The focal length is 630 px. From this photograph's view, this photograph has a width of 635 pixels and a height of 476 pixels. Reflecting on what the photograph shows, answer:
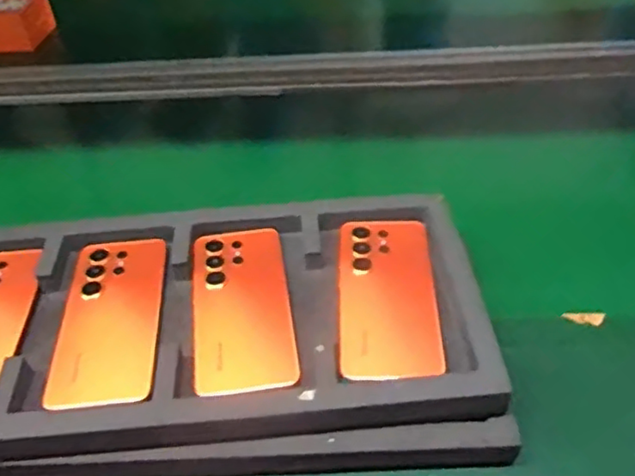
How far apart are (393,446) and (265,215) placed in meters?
0.241

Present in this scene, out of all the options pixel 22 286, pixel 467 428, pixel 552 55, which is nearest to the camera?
pixel 467 428

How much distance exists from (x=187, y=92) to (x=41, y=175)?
229mm

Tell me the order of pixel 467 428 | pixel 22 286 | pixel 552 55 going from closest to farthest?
pixel 467 428
pixel 22 286
pixel 552 55

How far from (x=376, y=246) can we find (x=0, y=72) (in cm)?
68.9

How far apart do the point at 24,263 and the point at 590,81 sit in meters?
0.759

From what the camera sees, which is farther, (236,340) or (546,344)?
(546,344)

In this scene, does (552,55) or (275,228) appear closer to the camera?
(275,228)

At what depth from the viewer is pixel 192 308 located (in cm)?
51.9

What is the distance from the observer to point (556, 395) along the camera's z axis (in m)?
0.505

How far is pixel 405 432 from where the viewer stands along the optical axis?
0.451 metres

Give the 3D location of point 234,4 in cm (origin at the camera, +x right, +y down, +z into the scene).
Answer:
(-16.6, -46.3, 125.3)

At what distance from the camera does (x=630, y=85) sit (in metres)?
0.890

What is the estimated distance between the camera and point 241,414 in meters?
0.435

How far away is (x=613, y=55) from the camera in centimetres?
90.2

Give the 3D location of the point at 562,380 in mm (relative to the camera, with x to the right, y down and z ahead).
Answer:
(200, 116, 514)

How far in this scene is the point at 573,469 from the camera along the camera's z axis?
1.529 ft

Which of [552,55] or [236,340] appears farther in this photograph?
[552,55]

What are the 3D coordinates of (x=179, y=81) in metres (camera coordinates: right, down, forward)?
(-0.197, -0.224, 0.899)

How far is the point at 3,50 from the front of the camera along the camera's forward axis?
1007mm

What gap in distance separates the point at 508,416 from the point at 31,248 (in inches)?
16.69

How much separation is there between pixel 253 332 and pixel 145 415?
0.341 feet

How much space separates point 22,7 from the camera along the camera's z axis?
3.249 ft
